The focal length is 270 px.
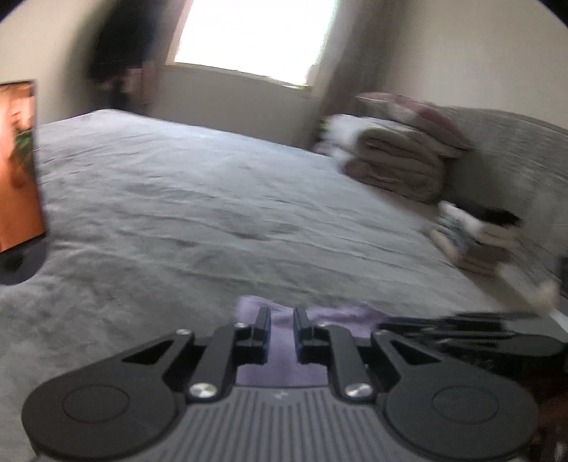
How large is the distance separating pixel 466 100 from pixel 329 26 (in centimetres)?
152.1

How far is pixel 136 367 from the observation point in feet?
0.208

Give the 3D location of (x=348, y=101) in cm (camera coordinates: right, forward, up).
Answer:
(63.0, 215.5, 138.4)

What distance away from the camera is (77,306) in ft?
0.543

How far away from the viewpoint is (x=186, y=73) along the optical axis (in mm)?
1948

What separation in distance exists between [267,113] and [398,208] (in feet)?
6.160

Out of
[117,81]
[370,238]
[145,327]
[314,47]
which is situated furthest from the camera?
[314,47]

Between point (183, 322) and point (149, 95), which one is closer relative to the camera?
point (183, 322)

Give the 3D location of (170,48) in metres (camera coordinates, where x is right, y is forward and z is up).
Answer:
(-1.020, 1.785, 1.871)

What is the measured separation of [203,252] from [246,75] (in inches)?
94.34

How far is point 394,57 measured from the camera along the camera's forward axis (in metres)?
1.869

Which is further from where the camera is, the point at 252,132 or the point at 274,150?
the point at 252,132

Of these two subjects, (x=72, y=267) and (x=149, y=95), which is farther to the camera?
(x=149, y=95)

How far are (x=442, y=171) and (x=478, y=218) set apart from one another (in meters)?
0.825

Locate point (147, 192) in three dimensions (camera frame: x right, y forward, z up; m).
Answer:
(-0.219, 0.392, 0.094)

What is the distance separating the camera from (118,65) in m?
1.478

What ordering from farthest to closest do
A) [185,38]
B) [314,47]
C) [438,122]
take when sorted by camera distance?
[314,47] > [185,38] > [438,122]

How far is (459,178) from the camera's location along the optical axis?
104.3 centimetres

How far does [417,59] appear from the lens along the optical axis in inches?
61.29

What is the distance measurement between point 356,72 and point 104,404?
2717 mm

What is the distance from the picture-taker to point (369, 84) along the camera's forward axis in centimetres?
210.0

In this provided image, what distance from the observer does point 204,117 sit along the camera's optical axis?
2.166 meters

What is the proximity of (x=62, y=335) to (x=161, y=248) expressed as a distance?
152 mm
